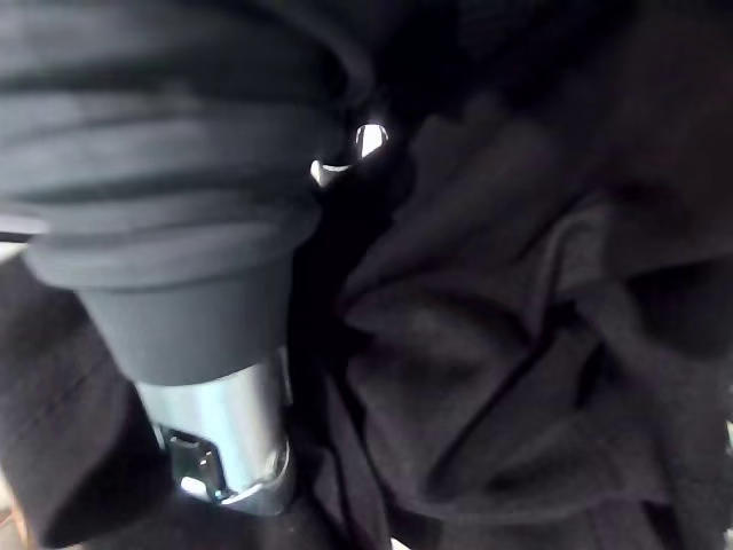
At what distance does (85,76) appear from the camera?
90 mm

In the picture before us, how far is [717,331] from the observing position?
101 millimetres

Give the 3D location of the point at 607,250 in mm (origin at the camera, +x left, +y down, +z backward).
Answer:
(-71, -11, -98)

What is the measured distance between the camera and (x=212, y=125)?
0.333 ft

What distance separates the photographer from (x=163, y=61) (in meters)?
0.09

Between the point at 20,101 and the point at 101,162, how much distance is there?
23 millimetres

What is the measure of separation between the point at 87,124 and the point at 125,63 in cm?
2.0

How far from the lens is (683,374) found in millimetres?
98

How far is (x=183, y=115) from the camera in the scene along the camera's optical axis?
0.10 m

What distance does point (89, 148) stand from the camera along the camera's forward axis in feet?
0.32

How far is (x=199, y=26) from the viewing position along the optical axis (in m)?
0.09

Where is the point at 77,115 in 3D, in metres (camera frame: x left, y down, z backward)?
(0.077, -0.048, -0.095)

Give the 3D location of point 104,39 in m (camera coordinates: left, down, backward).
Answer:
(0.063, -0.063, -0.086)

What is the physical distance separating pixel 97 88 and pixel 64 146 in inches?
0.76

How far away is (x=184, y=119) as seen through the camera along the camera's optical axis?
0.10m

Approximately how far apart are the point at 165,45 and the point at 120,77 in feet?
0.05
